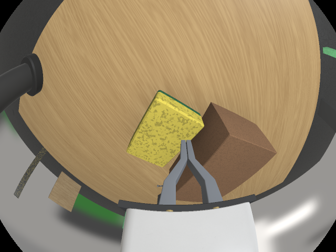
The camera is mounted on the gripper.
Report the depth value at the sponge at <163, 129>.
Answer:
around 14.5 cm
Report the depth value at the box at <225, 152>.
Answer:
around 10.9 cm
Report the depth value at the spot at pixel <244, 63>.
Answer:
around 11.6 cm
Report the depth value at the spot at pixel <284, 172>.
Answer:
around 28.3 cm
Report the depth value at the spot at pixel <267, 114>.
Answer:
around 15.4 cm
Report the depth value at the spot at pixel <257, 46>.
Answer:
around 9.9 cm
